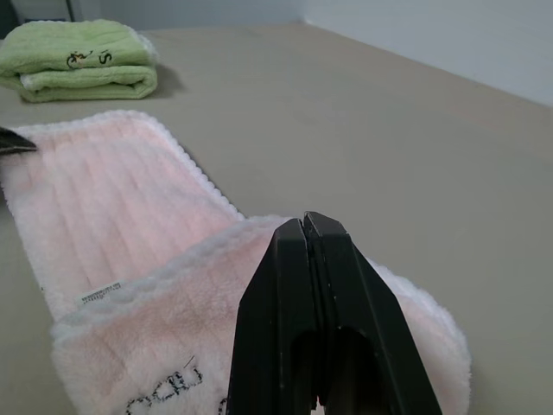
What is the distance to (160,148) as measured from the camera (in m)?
0.282

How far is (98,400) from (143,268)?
7.0cm

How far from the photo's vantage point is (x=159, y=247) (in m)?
0.196

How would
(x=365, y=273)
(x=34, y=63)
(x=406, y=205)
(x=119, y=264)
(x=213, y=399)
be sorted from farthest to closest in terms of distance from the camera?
(x=34, y=63) > (x=406, y=205) > (x=119, y=264) > (x=213, y=399) > (x=365, y=273)

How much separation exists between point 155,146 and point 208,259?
0.164m

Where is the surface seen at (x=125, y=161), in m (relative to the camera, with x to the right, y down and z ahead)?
(-0.115, -0.035, 0.268)

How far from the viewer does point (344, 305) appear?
61 mm

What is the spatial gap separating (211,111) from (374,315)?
1.164ft

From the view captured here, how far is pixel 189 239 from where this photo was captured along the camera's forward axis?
0.668 ft

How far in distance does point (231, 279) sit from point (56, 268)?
10.8cm

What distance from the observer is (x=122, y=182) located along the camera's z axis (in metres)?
0.244

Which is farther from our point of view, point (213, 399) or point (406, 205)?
point (406, 205)

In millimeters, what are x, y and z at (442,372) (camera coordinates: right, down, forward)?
(63, 62, 125)

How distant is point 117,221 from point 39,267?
48 mm

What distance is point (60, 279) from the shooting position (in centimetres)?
18.3

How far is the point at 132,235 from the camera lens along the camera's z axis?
0.668ft

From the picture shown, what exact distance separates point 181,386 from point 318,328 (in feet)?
0.314

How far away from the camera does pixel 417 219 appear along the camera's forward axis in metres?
0.248

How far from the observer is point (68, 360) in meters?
0.127

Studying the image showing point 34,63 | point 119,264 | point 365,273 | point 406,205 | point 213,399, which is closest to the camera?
point 365,273

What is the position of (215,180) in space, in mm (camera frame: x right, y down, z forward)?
(-46, -20, 275)

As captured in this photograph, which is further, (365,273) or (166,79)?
(166,79)
